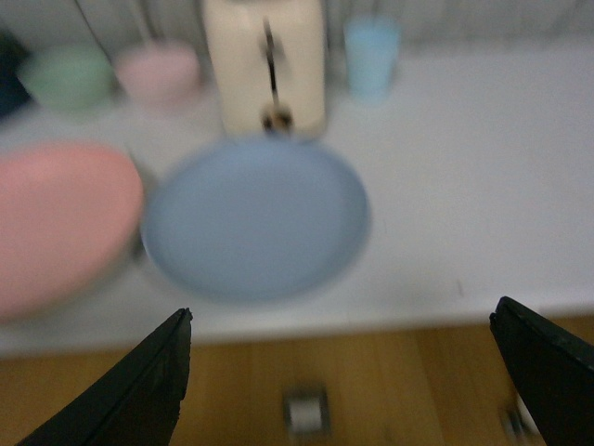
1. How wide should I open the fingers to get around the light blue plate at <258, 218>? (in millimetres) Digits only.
238
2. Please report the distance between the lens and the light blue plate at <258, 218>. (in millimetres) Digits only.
431
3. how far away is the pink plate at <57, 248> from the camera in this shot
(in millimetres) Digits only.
405
